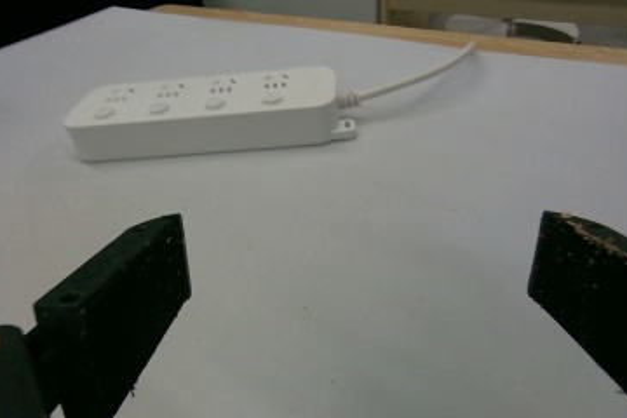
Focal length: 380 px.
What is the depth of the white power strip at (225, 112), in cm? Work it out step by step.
Actual size ≈ 19.4 cm
Edges: (67, 127), (337, 103)
Size in the image = sqrt((337 - 67)^2 + (127 - 103)^2) = 271 px
Distance = focal length * actual size / size in the image = 380 * 19.4 / 271 = 27.2 cm
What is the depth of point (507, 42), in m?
0.442
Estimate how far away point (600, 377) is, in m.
0.144
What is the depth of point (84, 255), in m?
0.214
